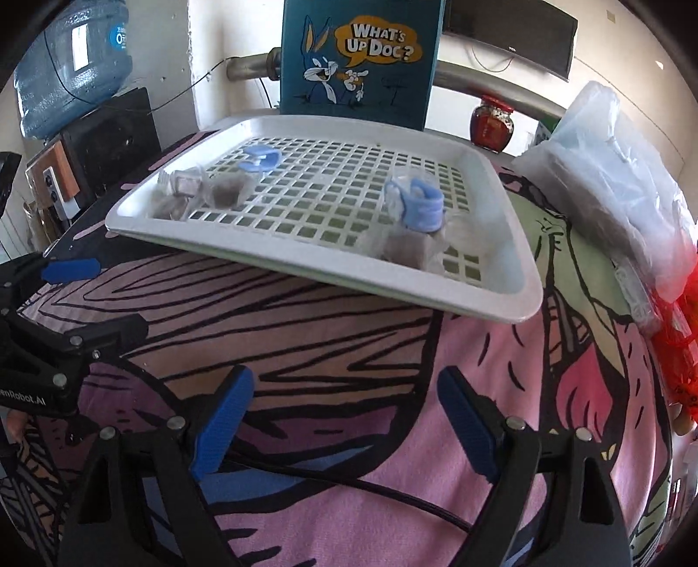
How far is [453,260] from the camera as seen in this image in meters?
0.163

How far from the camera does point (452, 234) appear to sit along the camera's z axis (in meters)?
0.180

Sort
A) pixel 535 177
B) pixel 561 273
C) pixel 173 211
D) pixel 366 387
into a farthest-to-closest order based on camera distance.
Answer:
1. pixel 535 177
2. pixel 561 273
3. pixel 173 211
4. pixel 366 387

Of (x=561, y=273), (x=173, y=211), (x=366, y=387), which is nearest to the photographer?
(x=366, y=387)

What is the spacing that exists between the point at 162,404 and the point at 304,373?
0.254ft

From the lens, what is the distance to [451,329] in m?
0.143

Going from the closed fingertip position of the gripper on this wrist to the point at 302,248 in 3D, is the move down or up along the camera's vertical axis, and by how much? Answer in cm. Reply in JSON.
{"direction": "up", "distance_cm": 5.8}

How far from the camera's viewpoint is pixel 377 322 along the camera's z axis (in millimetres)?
144

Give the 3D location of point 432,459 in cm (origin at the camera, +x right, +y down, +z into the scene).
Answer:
(3.9, 7.3, 9.8)

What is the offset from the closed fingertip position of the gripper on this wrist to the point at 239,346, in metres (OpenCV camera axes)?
(-0.056, -0.010, 0.001)

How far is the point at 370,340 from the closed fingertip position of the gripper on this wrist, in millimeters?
19

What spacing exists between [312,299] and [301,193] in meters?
0.100

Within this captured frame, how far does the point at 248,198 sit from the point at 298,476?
0.630ft

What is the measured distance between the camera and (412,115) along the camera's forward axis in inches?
13.82

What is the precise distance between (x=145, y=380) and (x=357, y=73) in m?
0.479

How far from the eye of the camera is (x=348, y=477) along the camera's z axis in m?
0.093

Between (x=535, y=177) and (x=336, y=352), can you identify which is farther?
(x=535, y=177)

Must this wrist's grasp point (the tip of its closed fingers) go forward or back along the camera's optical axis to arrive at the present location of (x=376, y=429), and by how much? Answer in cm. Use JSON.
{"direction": "back", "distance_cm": 2.1}

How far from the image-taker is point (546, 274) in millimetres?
178

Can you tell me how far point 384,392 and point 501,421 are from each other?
61 millimetres

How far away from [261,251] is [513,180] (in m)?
0.344

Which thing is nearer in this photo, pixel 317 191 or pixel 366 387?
pixel 366 387

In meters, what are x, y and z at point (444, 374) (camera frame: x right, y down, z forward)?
(0.041, 0.033, 0.103)

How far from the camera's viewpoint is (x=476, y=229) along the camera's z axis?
188mm

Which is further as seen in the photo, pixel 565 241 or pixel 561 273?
pixel 565 241

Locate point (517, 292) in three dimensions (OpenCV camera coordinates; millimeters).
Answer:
(92, -1, 122)

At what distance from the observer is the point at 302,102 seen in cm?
37.5
